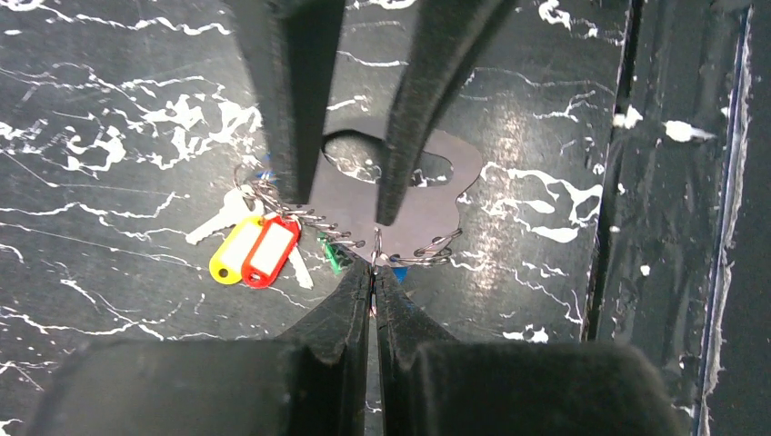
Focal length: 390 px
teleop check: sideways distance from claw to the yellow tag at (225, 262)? 3.6 inches to the left
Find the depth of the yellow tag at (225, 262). Approx. 9.5 inches
